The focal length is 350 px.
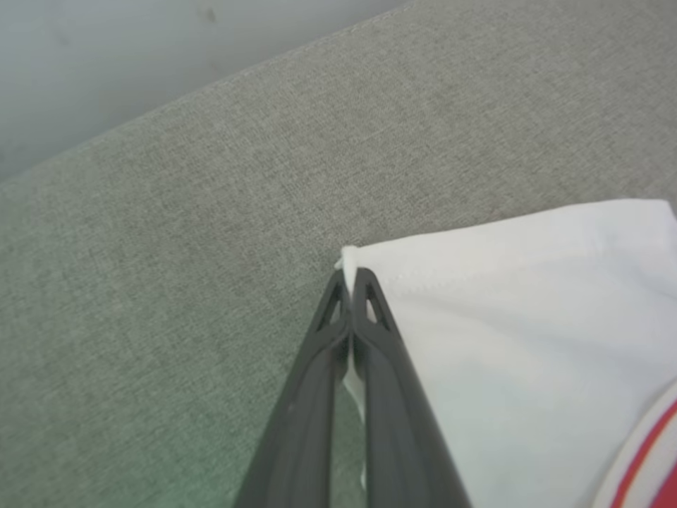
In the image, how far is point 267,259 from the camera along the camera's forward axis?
0.376ft

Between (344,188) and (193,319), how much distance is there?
0.066 metres

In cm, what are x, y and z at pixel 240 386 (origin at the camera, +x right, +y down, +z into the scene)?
(-2.9, 3.9, 10.4)

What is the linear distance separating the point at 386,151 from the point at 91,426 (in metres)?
0.128

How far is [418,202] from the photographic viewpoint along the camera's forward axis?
124mm

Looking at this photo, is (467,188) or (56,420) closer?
(56,420)

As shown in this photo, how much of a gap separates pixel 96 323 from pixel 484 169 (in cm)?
14.3

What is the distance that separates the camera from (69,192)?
0.122 meters

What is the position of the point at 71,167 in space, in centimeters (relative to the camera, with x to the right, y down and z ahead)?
(-9.8, -3.2, 12.6)

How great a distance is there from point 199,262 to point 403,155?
8.2 centimetres

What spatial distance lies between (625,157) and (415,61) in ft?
0.328

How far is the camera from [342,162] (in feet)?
0.413

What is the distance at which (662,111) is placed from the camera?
15.5 cm

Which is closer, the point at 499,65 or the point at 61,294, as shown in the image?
the point at 61,294

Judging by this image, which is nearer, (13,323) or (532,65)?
(13,323)

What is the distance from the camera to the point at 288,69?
141 millimetres

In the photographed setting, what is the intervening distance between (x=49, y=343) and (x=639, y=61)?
0.276 meters

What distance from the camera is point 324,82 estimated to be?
5.43 inches

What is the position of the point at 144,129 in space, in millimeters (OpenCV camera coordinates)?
(-73, -47, 130)

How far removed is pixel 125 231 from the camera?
0.116 meters

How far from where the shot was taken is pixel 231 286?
11.2cm
